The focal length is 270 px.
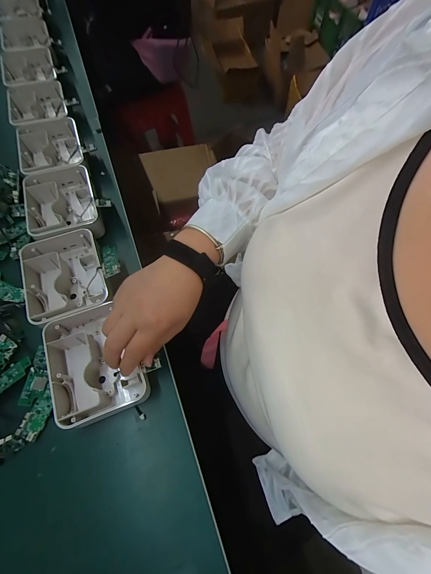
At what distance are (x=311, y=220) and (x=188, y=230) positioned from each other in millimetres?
155

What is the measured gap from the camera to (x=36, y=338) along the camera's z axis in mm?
364

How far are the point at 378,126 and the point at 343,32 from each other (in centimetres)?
191.5

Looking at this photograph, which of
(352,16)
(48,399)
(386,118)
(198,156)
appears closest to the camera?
(386,118)

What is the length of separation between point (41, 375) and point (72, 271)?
153mm

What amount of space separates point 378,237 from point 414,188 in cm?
3.3

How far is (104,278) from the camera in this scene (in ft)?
1.18

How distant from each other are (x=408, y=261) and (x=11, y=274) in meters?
0.47

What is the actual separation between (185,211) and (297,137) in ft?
2.51

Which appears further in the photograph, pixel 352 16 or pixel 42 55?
pixel 352 16

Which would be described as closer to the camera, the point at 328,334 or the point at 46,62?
the point at 328,334

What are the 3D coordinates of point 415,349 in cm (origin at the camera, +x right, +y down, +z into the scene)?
(11.5, 3.6, 15.6)

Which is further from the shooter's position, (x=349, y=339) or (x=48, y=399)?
(x=48, y=399)

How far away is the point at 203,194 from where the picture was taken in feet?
1.21

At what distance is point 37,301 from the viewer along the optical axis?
36.1 centimetres

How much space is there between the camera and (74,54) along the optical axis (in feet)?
2.16

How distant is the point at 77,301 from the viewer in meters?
0.37

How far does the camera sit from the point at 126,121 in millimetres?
1273

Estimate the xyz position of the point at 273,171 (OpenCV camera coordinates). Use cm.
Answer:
(7.5, -14.9, 35.1)

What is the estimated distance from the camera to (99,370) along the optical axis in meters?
0.34

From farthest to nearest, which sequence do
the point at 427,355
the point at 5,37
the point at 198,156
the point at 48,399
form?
the point at 198,156
the point at 5,37
the point at 48,399
the point at 427,355

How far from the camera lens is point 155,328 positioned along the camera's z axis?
27.7cm

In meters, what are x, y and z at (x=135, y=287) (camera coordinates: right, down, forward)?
(-0.087, 0.001, 0.292)
